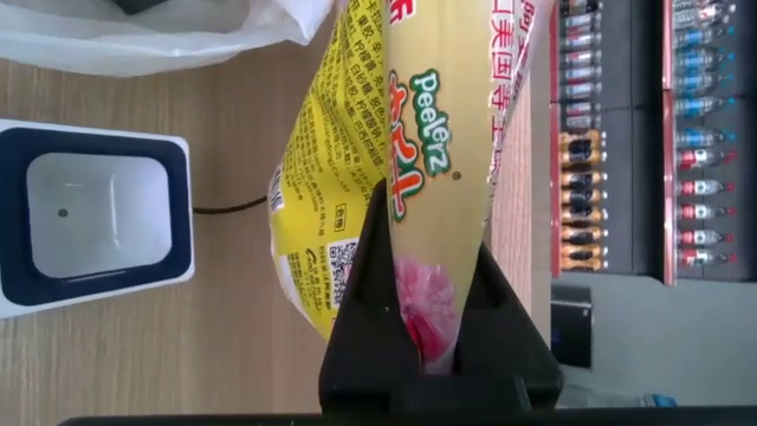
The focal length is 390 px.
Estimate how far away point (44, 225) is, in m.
0.19
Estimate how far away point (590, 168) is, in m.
1.68
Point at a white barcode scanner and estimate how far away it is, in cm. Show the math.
Location: (77, 161)
Edge pixels: (96, 129), (96, 297)
Span in the image = 297 - 129 = 168 px
Actual span ≈ 9.1 cm
Distance from the camera = focal length · actual span / span in the image = 390 · 9.1 / 168 = 21.1 cm
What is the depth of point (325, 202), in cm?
12.0
